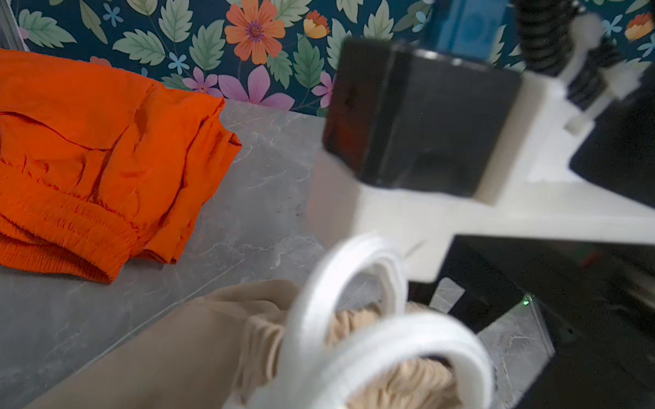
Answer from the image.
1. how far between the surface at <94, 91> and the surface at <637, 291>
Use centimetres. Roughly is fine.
53 cm
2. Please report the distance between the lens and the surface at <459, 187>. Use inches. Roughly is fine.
3 in
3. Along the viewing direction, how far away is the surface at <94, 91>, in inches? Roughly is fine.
18 in
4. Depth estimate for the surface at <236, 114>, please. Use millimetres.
526 mm
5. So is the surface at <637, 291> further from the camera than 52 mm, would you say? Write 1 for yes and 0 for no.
1
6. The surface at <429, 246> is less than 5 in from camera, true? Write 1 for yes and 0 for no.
1
